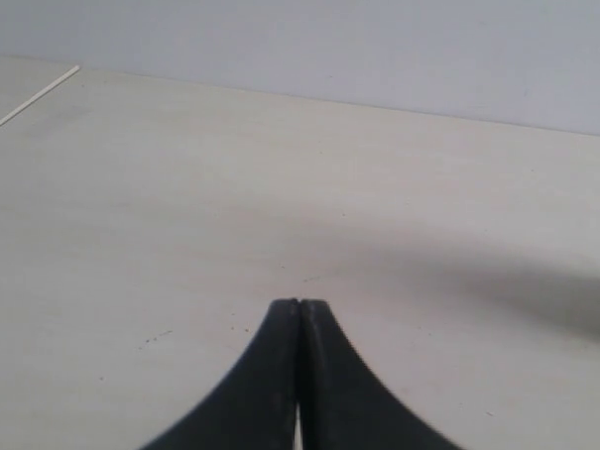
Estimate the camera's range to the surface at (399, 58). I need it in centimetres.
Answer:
Around 58.6 centimeters.
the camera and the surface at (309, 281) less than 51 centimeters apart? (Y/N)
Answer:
Y.
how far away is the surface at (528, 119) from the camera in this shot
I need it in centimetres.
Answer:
Around 62.0 centimeters.
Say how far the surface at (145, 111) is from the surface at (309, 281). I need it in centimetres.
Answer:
Around 31.3 centimeters.
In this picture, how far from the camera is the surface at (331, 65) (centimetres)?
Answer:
Around 59.9 centimeters.
